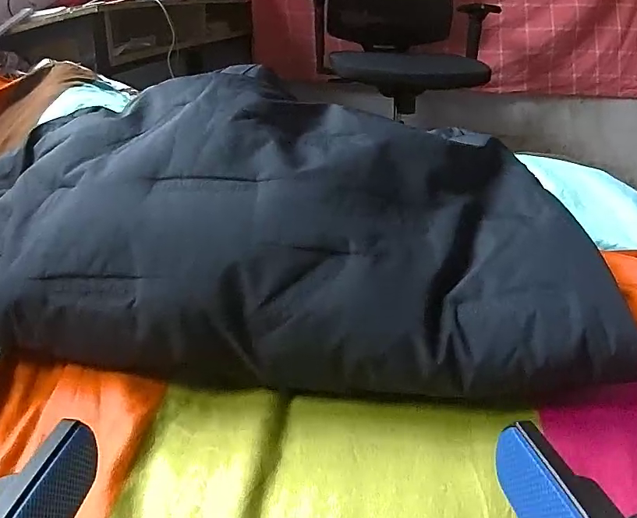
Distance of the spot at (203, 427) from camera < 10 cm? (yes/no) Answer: No
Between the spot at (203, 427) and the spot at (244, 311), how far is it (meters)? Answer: 0.071 m
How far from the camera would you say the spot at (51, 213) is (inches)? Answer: 10.5 in
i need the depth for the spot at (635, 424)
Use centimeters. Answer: 22.1 cm
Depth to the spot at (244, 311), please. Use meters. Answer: 0.225 m
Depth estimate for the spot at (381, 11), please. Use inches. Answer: 58.8 in
